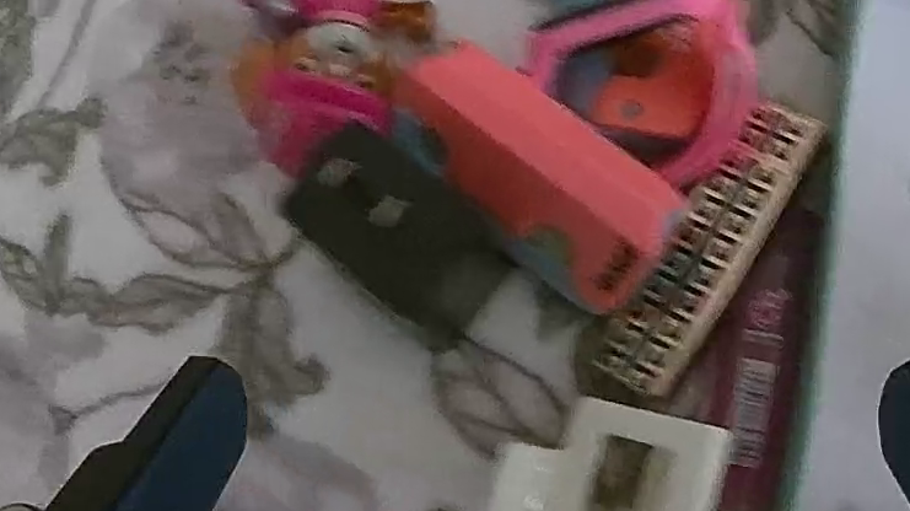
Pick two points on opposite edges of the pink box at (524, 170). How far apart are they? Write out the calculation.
Actual span ≈ 7.2 cm
Edge pixels: (400, 75), (652, 267)
Span in pixels = √((652 − 400)² + (267 − 75)²) = 317 px
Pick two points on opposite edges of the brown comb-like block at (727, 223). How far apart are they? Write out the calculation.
Actual span ≈ 8.2 cm
Edge pixels: (620, 386), (800, 114)
Span in pixels = √((800 − 620)² + (386 − 114)²) = 326 px
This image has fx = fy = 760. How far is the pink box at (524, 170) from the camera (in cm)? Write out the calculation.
Distance = focal length × actual span / span in pixels = 760 × 7.2 / 317 = 17.3 cm
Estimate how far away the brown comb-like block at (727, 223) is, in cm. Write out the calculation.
Distance = focal length × actual span / span in pixels = 760 × 8.2 / 326 = 19.1 cm
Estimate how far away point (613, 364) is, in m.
0.176
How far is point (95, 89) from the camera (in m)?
0.210
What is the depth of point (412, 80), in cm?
17.1
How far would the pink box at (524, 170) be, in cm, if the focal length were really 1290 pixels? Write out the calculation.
Distance = focal length × actual span / span in pixels = 1290 × 7.2 / 317 = 29.3 cm
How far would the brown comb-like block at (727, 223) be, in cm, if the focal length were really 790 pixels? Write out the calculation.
Distance = focal length × actual span / span in pixels = 790 × 8.2 / 326 = 19.9 cm
